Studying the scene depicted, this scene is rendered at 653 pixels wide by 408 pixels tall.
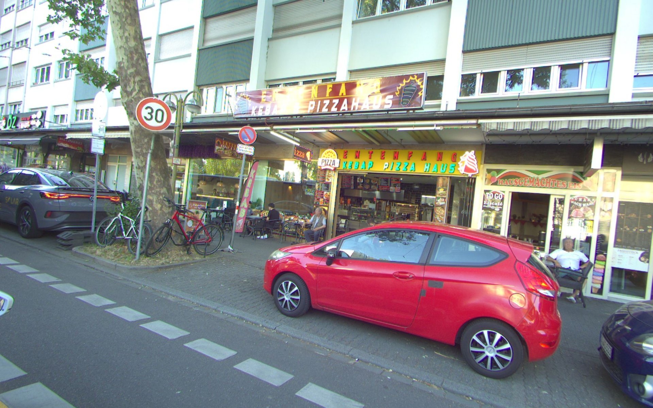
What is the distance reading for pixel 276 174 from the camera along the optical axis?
44.1 feet

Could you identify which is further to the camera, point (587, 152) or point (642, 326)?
point (587, 152)

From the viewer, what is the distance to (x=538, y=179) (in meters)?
8.20

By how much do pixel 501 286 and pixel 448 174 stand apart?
623 cm

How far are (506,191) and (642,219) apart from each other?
293 cm

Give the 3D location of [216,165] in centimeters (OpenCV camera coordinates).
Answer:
(-603, -246, 1815)

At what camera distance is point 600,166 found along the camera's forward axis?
256 inches

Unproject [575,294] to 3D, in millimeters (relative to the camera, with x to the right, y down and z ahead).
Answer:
(5123, 1625, 6949)

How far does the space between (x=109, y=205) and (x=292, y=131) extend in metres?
4.84

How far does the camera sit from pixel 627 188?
25.9ft

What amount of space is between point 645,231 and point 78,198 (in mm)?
13120

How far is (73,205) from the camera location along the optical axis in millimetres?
7728

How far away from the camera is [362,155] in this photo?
1052cm

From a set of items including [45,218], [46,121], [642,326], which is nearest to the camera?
[642,326]

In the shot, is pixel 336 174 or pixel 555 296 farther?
pixel 336 174

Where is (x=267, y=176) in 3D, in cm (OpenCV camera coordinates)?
(-233, -138, 1296)

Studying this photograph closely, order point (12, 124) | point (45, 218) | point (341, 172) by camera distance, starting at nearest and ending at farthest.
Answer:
point (45, 218), point (341, 172), point (12, 124)

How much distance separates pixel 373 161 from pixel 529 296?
7.36 metres

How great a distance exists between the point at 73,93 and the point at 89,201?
16.1 metres

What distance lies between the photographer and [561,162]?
26.1 ft

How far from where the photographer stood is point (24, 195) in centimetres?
767

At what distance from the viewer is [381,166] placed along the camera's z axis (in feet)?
33.4

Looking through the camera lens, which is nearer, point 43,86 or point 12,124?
point 12,124
